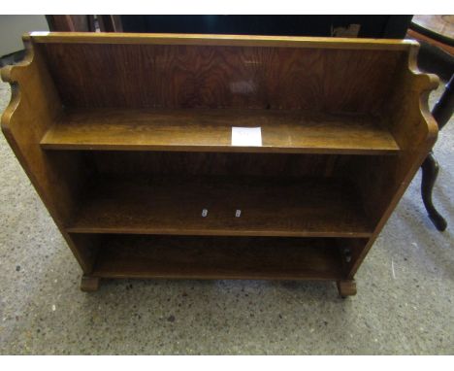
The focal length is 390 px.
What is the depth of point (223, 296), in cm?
130.7
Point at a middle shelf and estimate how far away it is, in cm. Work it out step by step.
Pixel: (221, 205)
Edge pixels: (79, 208), (361, 208)
Size in the image = 361 - 79 = 282 px
Actual size ≈ 84.2 cm
Distance = focal length × actual size / size in the image = 390 × 84.2 / 282 = 116.4 cm
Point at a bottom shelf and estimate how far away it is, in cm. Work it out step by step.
Pixel: (217, 258)
Edge pixels: (97, 256), (341, 260)
Size in the image = √((341 - 97)² + (260 - 256)²) = 244 px
Actual size ≈ 82.9 cm
Distance = focal length × actual size / size in the image = 390 × 82.9 / 244 = 132.5 cm
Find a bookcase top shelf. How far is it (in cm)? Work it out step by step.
Pixel: (218, 132)
Edge pixels: (49, 129), (393, 138)
Size in the image = √((393 - 49)² + (138 - 129)²) = 344 px
Actual size ≈ 85.7 cm
Distance = focal length × actual size / size in the image = 390 × 85.7 / 344 = 97.2 cm
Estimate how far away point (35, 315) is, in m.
1.240
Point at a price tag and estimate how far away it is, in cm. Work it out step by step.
Pixel: (246, 136)
Edge pixels: (232, 135), (261, 137)
Size in the image = √((261 - 232)² + (137 - 135)²) = 29 px
Actual size ≈ 7.1 cm
Distance = focal length × actual size / size in the image = 390 × 7.1 / 29 = 95.5 cm
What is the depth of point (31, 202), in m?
1.593
